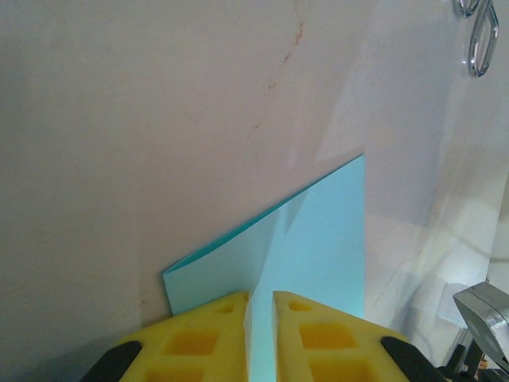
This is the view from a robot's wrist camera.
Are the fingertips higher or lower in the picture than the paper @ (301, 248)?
Lower.
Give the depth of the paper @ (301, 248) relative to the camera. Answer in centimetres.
11.2cm.
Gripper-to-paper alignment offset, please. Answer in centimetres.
1.5cm right; 0.5cm up.
